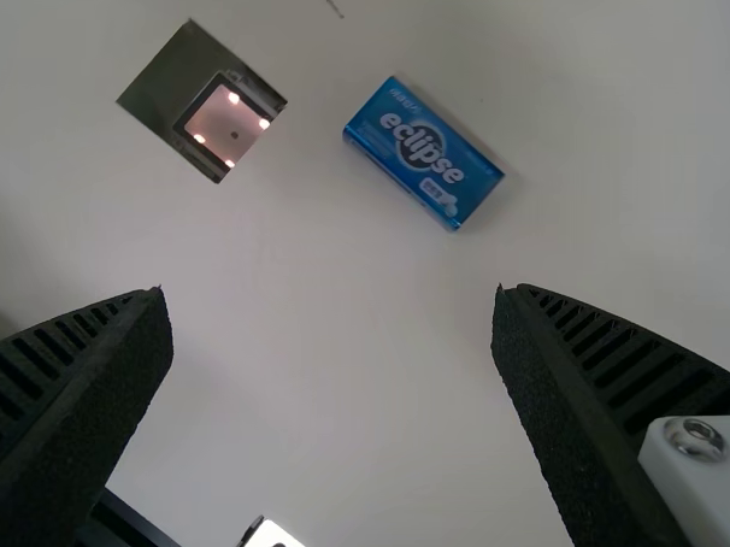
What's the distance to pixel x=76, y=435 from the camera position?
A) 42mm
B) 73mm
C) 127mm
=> B) 73mm
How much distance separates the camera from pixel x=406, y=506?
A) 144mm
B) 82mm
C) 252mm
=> C) 252mm
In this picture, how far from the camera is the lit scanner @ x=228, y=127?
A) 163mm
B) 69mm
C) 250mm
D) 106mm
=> C) 250mm
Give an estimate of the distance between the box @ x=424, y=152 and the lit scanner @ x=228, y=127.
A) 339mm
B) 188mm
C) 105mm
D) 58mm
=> C) 105mm
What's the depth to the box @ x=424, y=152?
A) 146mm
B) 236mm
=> B) 236mm
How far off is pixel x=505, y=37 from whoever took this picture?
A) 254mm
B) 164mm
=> A) 254mm
